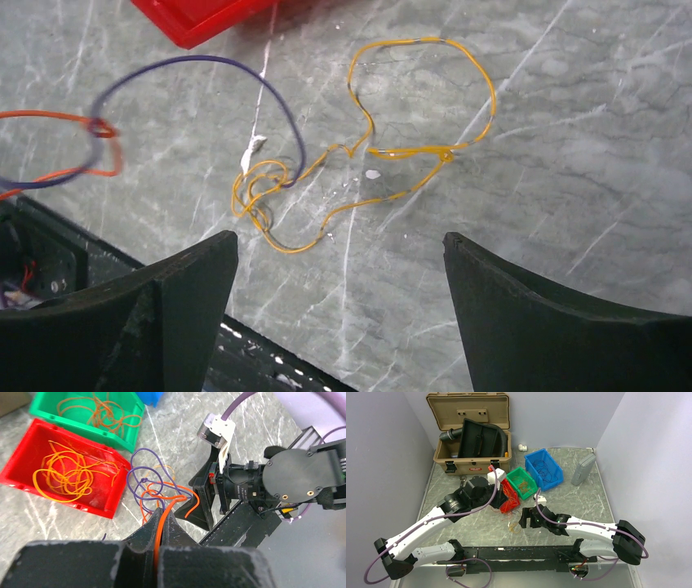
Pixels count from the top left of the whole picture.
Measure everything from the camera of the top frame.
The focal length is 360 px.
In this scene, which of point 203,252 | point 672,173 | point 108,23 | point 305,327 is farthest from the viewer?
point 108,23

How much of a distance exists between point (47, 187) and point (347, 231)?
12.37 inches

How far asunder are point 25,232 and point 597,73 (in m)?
0.470

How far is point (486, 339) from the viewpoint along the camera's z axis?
10.1 cm

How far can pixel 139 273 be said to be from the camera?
3.81 inches

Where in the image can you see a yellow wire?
(383, 155)

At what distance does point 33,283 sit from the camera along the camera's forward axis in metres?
0.350

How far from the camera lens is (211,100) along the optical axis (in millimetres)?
235

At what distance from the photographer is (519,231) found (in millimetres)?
169

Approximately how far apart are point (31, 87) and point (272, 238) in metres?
0.285

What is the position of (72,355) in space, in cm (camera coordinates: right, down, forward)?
(-5.0, 2.9, 6.2)

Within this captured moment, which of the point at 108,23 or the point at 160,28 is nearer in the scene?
the point at 160,28

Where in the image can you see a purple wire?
(284,106)

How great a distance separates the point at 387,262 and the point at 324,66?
0.116m

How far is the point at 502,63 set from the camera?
0.162 metres

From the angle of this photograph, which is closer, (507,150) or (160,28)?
(507,150)

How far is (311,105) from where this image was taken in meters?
0.205

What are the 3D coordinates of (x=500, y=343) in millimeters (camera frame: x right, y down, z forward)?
(39, 38, 91)

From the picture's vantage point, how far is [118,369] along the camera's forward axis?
74 millimetres
